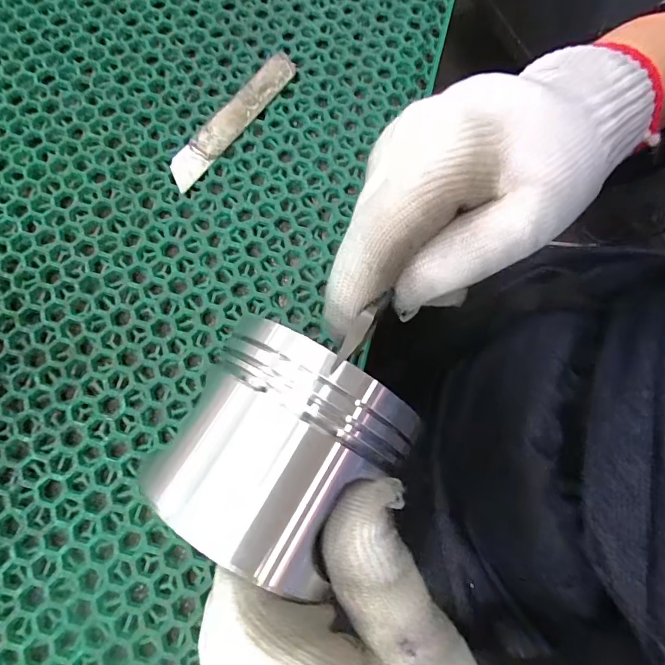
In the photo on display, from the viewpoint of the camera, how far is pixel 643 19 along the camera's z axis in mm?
187

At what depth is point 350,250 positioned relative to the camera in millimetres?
136

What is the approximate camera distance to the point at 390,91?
0.252 metres

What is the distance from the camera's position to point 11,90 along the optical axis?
9.51 inches

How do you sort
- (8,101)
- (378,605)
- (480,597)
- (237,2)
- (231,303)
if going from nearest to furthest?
(378,605), (231,303), (8,101), (237,2), (480,597)

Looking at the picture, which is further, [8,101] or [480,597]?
[480,597]

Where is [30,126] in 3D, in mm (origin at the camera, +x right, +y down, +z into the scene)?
(-168, -115, 236)

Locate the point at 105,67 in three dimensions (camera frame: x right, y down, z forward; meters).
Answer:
(-0.133, -0.154, 0.248)

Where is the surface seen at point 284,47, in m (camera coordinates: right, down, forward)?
(-0.029, -0.172, 0.258)

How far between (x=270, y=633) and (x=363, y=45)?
296mm

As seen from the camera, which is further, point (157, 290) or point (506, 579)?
point (506, 579)

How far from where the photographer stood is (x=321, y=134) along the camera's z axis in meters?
0.243

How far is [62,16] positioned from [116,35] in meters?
0.036

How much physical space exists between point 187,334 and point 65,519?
0.317 feet

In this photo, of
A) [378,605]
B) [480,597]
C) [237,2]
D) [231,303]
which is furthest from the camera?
[480,597]

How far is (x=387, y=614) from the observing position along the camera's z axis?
0.400 ft

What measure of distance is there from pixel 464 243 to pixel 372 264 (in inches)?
1.28

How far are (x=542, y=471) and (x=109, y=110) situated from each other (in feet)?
1.093

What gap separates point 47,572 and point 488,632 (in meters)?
0.284

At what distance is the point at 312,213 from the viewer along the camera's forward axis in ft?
0.757

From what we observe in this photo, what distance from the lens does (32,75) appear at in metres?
0.245

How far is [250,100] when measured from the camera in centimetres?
24.5

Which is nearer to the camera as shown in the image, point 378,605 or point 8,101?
point 378,605
